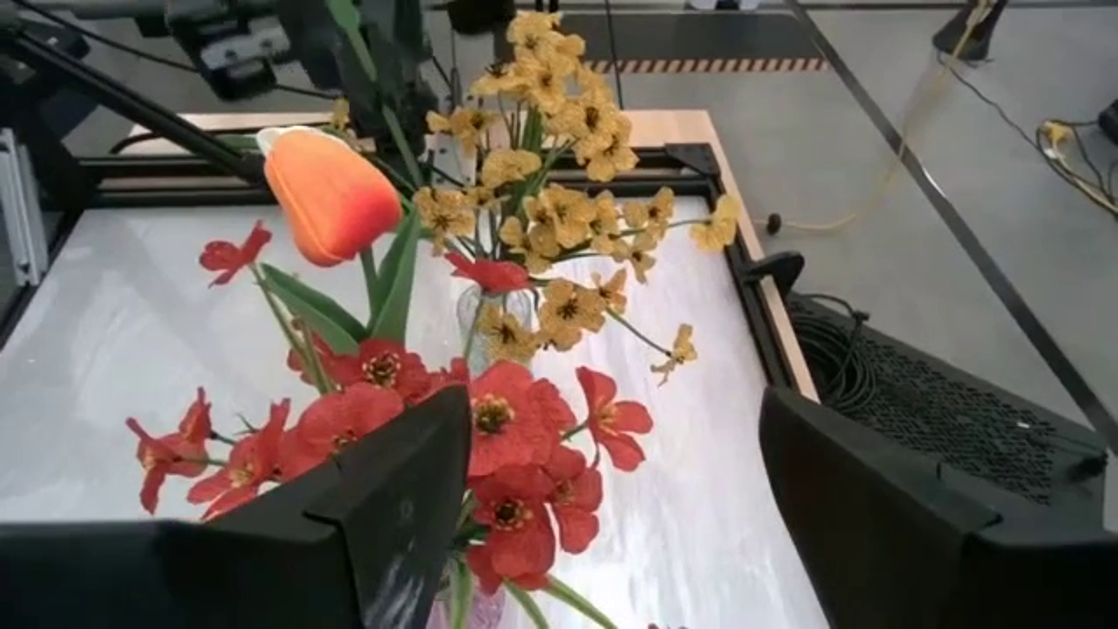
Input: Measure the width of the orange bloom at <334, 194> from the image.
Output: Around 3.0 centimeters
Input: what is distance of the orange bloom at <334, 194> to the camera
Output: Around 17.3 centimeters
